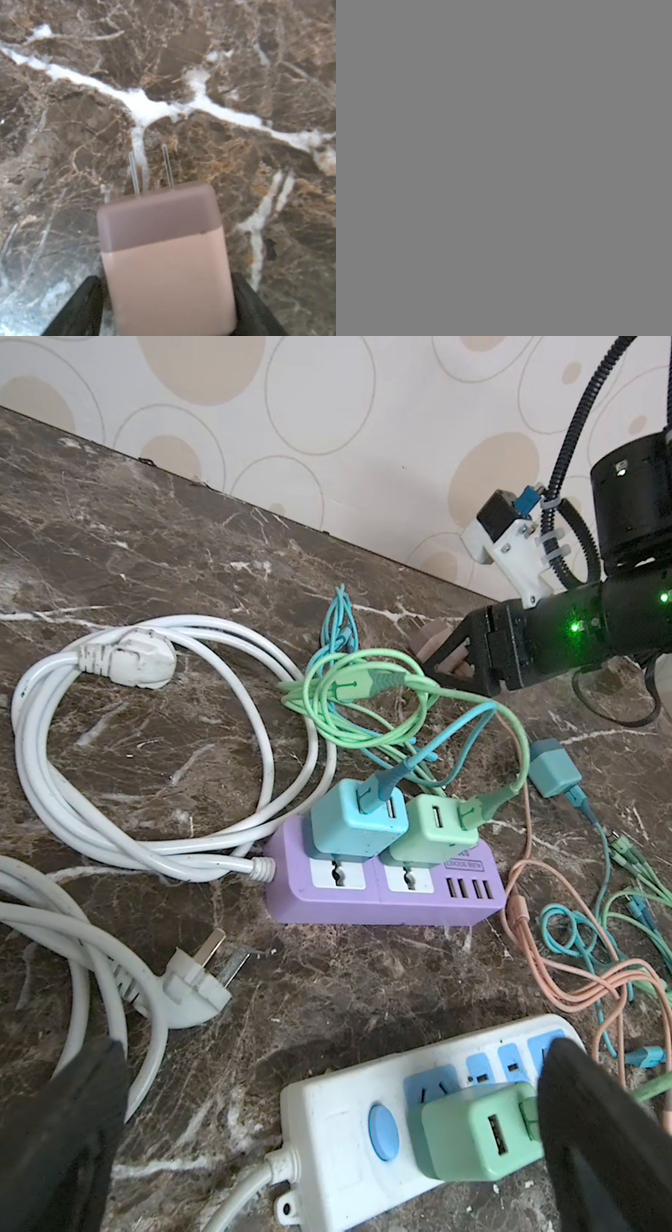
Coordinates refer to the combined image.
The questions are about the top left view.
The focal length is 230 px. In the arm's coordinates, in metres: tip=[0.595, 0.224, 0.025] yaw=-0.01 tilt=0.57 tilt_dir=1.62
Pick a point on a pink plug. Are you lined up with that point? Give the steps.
Pink plug: pixel (166, 272)
Spot straight below the gripper: (161, 287)
Error right in the picture ≈ 0.002 m
Error up in the picture ≈ 0.012 m
Picture right, in the arm's axes = (cos(yaw), sin(yaw)) = (cos(-0.01), sin(-0.01)) = (1.000, -0.010)
Picture up, in the arm's axes = (-sin(yaw), cos(yaw)) = (0.010, 1.000)
Move = error right × picture right + error up × picture up = 0.002 × (1.000, -0.010) + 0.012 × (0.010, 1.000) = (0.002, 0.012) m
New position = tip + move = (0.595, 0.224) + (0.002, 0.012) = (0.597, 0.236) m
Length of the move = √(0.002² + 0.012²) = 0.012 m
Lined up (within 0.02 m)? 0.012 < 0.02, so yes
